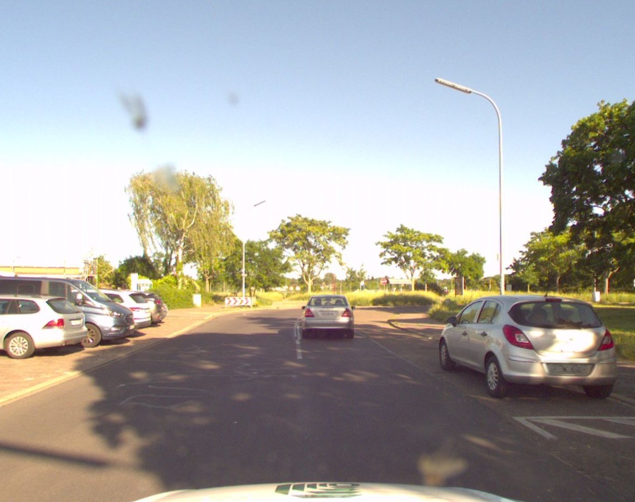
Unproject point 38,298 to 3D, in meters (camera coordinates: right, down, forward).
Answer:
(-6.74, 1.14, 12.25)

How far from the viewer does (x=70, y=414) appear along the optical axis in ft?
21.0

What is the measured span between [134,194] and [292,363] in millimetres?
41974

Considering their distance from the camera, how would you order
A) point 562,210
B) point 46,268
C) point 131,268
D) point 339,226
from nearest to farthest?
point 562,210 → point 46,268 → point 131,268 → point 339,226

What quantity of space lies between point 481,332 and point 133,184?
42.4 meters

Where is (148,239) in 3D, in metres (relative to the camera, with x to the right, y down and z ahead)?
(-15.46, -0.97, 46.87)

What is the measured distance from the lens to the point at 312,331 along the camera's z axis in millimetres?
16167

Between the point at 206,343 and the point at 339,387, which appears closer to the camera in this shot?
the point at 339,387

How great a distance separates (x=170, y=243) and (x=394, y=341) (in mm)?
36125

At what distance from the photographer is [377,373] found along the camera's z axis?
945cm

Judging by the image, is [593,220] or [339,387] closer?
[339,387]

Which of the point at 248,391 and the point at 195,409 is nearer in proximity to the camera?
the point at 195,409

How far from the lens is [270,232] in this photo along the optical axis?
7502 cm

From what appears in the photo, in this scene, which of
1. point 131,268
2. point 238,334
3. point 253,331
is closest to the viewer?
point 238,334

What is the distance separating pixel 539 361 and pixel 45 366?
31.8 feet

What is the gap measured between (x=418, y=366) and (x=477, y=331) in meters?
2.55

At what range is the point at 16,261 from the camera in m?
33.6

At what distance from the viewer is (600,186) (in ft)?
121

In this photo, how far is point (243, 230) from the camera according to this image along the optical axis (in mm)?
44427

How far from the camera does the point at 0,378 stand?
9138 millimetres

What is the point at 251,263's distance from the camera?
51.1m

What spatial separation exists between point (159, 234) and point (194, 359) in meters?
38.8

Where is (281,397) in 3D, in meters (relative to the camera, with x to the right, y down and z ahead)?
(-0.55, 2.10, 7.36)
